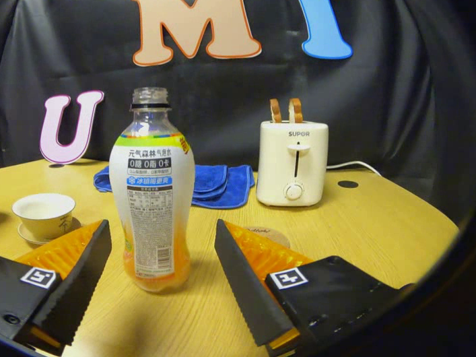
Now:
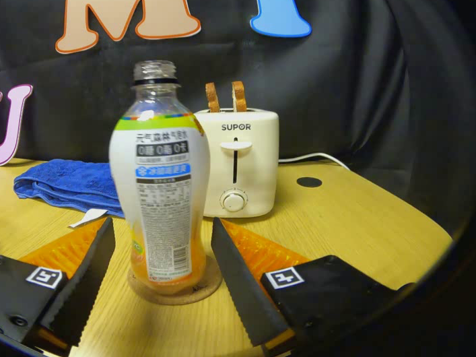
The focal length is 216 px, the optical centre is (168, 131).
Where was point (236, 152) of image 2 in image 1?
[298, 152]
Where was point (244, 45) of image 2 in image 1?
[297, 66]
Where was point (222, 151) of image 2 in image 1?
[287, 152]
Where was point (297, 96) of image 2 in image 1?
[341, 111]
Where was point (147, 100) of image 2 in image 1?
moved
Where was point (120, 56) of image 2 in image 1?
[192, 72]
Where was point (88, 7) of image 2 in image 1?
[162, 24]
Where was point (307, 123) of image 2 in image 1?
[348, 135]
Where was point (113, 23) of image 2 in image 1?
[186, 41]
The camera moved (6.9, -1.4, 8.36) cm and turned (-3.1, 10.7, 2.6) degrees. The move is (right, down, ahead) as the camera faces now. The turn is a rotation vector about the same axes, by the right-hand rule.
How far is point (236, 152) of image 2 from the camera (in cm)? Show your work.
Same point in image 1: (298, 152)
Lens distortion: too large to triangulate
Depth ≈ 26.5 cm
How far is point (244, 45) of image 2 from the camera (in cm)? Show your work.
Same point in image 1: (297, 66)
Lens distortion: too large to triangulate
Depth ≈ 45.5 cm
